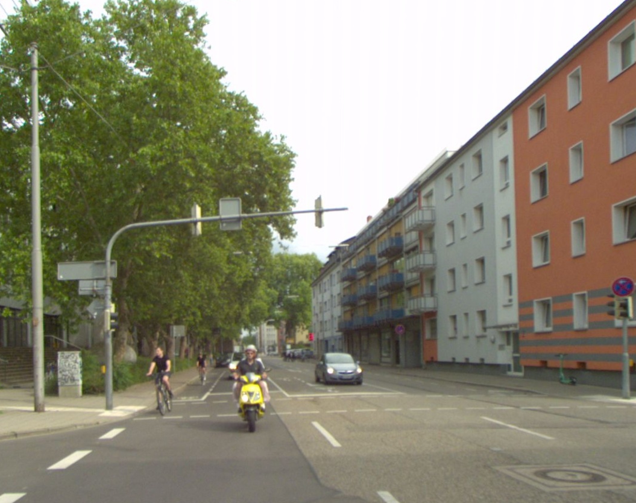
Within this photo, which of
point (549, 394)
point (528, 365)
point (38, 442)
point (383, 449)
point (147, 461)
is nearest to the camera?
point (147, 461)

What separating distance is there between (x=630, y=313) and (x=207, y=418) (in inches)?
482

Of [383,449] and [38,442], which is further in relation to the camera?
[38,442]

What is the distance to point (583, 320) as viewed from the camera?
22002mm

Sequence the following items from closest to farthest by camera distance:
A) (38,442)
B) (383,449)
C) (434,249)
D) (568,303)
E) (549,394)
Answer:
(383,449) → (38,442) → (549,394) → (568,303) → (434,249)

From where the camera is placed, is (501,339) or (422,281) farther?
(422,281)

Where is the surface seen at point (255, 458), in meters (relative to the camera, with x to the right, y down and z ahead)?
(-1.05, 3.42, 8.63)

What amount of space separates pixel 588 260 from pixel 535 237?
3820 millimetres

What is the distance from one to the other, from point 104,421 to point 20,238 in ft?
30.0

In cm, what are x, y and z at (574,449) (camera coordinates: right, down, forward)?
(424, 337, 949)

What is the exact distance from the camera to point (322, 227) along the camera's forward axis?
16353mm

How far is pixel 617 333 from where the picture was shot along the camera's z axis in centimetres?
1981

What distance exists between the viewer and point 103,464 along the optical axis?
7751 millimetres

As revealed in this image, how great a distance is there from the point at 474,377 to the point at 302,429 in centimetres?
2046

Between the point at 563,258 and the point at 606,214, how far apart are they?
2.75 meters

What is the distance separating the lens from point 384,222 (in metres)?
49.9

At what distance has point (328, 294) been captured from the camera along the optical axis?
256 feet

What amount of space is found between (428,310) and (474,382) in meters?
8.21

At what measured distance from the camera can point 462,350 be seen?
105 feet

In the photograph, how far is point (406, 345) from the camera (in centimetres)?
4382

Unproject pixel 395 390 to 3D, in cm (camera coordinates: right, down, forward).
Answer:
(326, 606, 2380)

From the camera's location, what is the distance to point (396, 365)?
151 ft
